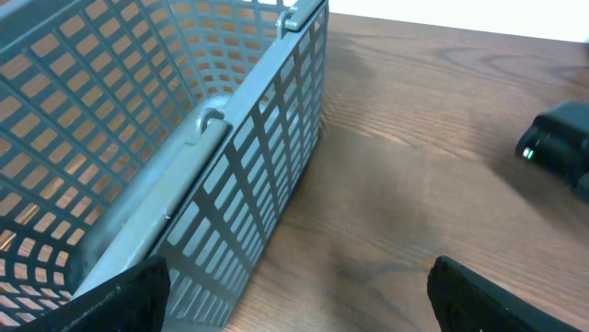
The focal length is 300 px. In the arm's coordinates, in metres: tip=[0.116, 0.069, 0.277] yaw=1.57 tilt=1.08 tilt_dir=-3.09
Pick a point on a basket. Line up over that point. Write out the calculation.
Basket: at (160, 90)
Where the gripper would land: below the image
Error right in the image ≈ -0.221 m
Error up in the image ≈ 0.318 m
Image right, in the arm's axes = (cos(yaw), sin(yaw)) = (cos(1.57), sin(1.57)) = (0.001, 1.000)
Image up, in the arm's axes = (-sin(yaw), cos(yaw)) = (-1.000, 0.001)
Move = error right · image right + error up · image up = -0.221 · (0.001, 1.000) + 0.318 · (-1.000, 0.001) = (-0.318, -0.221) m
New position = tip + move = (0.116, 0.069) + (-0.318, -0.221) = (-0.202, -0.152) m
Distance to move = √((-0.318)² + (-0.221)²) = 0.387 m
Lined up to begin with (within 0.02 m)? 0.387 ≥ 0.02, so no
